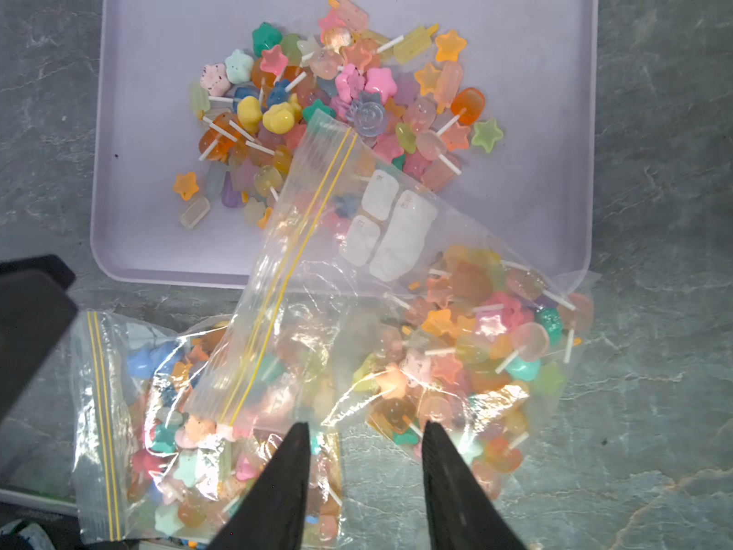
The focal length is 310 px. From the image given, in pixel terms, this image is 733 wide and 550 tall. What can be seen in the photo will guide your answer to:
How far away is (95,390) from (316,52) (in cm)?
30.9

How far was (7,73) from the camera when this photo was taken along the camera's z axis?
28.7 centimetres

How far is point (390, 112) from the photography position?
8.77 inches

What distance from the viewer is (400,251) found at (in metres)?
0.193

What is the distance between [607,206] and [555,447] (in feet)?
0.535

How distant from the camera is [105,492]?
0.826 feet

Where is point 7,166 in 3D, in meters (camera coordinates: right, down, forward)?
(-0.342, -0.097, 0.285)

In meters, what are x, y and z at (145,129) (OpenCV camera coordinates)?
(-0.195, -0.119, 0.266)

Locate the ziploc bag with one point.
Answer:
(397, 286)

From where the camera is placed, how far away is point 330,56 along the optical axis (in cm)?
23.1

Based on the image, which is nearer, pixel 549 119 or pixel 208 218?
pixel 549 119

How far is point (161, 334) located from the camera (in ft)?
0.823

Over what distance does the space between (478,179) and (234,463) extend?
0.263m

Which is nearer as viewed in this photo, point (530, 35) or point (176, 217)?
point (530, 35)

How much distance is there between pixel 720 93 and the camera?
21.4 cm

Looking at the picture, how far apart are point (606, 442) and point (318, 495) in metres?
0.208

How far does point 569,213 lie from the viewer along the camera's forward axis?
0.725 feet

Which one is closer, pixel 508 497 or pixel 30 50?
pixel 508 497
